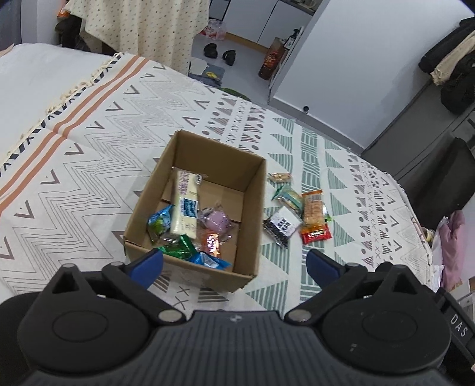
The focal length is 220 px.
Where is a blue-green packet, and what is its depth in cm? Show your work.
Pixel: (159, 221)
Opposite edges: (155, 212), (169, 232)
Size in the image = √((169 − 155)² + (232 − 212)²) = 24 px
Physical size ≈ 3.5 cm
Distance = focal length × physical size ÷ size in the image = 220 × 3.5 ÷ 24 = 32.1 cm
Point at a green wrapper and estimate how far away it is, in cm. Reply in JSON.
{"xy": [178, 249], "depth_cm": 28.6}
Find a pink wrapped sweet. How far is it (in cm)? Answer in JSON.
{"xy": [217, 221], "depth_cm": 34.3}
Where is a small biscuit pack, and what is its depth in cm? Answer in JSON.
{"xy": [279, 177], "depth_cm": 48.4}
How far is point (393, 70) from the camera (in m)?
1.051
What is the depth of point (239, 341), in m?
0.049
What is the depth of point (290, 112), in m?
1.569
